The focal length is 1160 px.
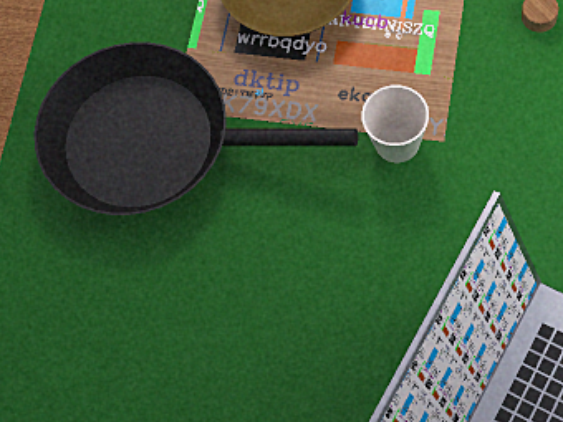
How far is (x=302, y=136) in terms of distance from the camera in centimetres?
142.6

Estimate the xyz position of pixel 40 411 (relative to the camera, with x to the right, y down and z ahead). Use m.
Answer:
(-0.280, 0.235, 1.405)

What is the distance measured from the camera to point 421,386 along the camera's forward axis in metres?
1.187

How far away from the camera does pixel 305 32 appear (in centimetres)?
150.2

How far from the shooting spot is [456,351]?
1.231 m

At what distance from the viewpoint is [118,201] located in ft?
4.885

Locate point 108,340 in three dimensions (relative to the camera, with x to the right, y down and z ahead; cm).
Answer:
(-20.5, 15.5, 142.7)

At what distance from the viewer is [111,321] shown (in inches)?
56.51

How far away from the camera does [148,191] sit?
1489 millimetres

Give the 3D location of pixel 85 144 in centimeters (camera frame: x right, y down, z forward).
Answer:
(-24.9, -8.5, 152.4)

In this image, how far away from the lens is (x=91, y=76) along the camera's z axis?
153.9 centimetres

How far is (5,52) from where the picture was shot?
260.8cm
